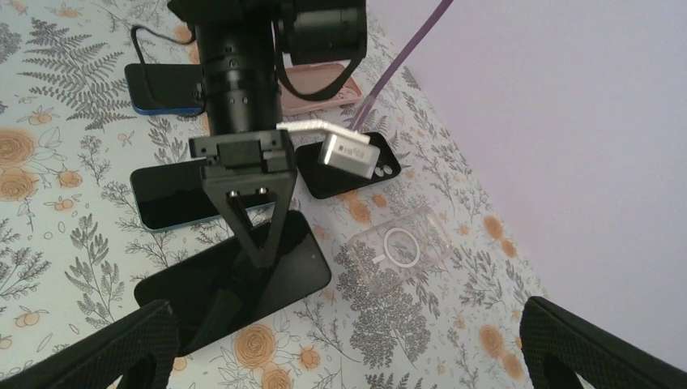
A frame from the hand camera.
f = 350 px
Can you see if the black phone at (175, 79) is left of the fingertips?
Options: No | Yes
Yes
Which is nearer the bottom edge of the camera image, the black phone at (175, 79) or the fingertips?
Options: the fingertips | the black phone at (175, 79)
the fingertips
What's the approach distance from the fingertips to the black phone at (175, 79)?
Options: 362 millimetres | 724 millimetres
362 millimetres
